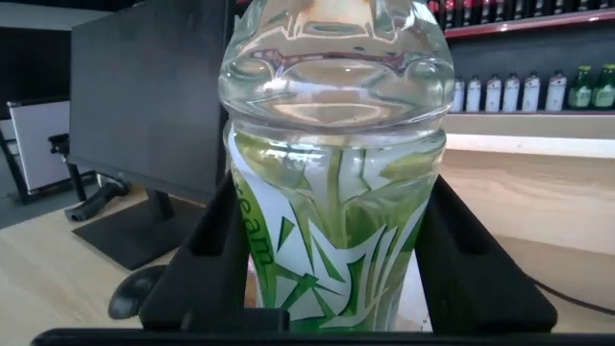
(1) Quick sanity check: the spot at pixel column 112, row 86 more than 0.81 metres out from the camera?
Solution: no
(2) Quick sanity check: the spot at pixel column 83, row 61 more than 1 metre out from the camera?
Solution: no
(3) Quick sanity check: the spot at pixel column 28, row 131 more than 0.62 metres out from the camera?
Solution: yes
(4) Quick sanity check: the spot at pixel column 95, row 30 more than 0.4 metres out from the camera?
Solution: yes
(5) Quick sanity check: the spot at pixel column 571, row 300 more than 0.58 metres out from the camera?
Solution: no
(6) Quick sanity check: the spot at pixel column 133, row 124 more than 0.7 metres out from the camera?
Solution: no
